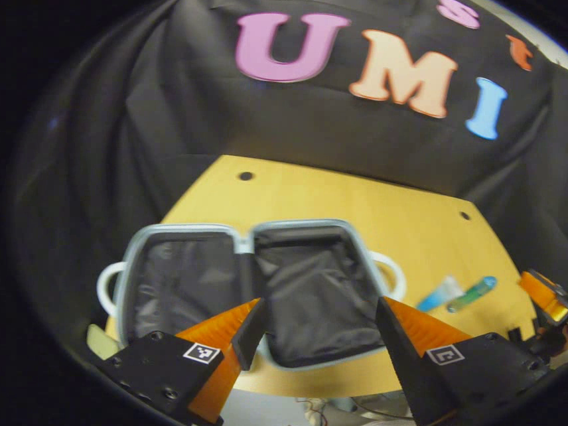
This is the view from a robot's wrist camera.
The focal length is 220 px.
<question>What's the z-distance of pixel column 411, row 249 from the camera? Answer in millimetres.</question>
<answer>451 mm</answer>
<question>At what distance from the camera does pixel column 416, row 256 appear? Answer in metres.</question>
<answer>0.430 m</answer>
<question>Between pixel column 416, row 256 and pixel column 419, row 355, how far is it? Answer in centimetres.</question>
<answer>46.1 cm</answer>
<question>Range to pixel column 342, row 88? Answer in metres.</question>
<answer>0.508 m</answer>
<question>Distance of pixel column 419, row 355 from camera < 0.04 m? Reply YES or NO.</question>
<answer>NO</answer>
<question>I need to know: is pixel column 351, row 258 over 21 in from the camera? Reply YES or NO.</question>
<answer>NO</answer>
